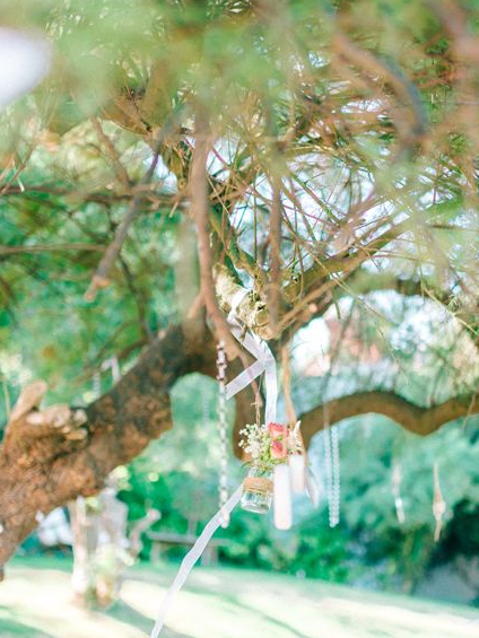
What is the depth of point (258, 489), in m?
3.191
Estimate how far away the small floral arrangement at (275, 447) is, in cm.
317.0
